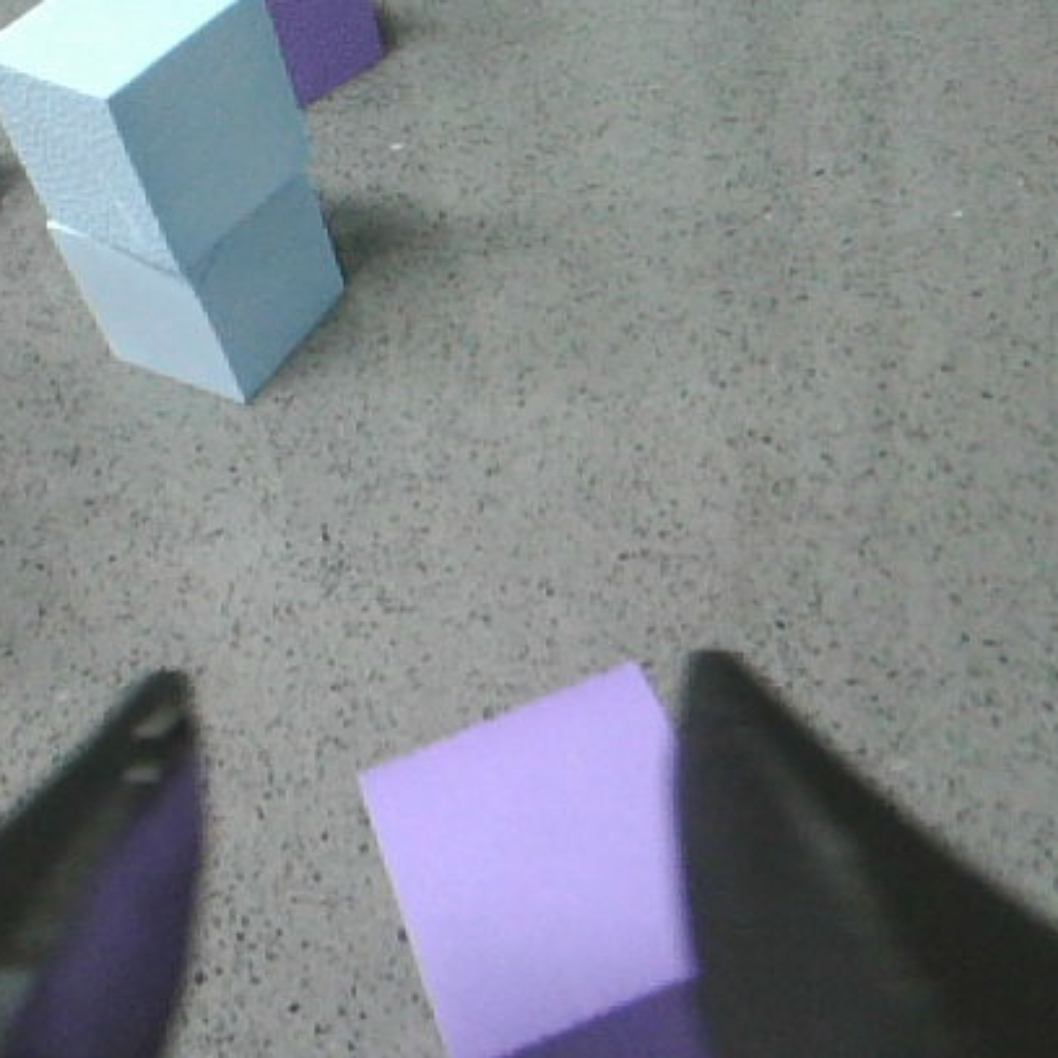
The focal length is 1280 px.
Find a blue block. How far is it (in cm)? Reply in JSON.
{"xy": [139, 87], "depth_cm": 33.6}
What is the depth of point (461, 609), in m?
0.348
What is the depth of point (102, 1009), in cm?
8.5
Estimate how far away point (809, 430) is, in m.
0.368
